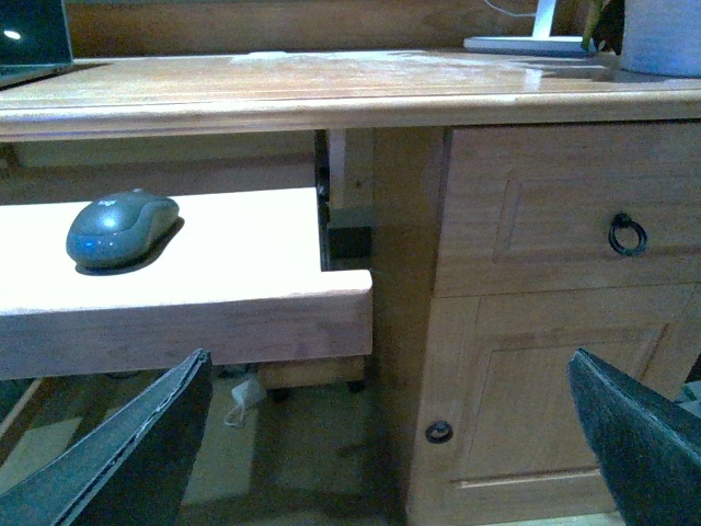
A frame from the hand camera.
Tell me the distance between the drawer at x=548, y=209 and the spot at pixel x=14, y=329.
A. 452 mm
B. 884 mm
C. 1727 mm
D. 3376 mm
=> A
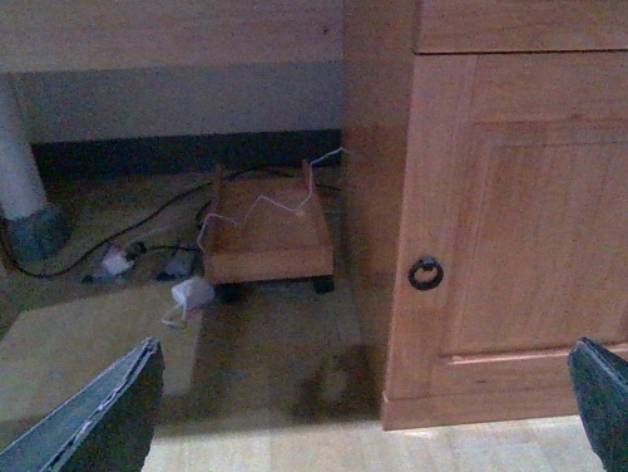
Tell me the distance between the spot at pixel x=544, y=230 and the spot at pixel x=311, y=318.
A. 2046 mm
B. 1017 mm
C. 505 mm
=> C
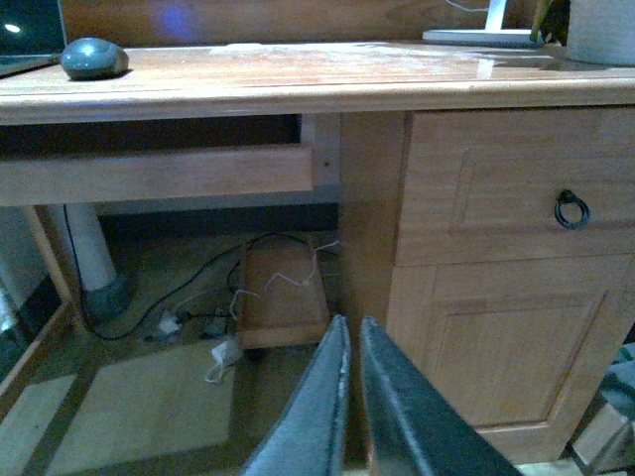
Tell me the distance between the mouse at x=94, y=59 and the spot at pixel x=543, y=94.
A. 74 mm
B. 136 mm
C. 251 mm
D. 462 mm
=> D
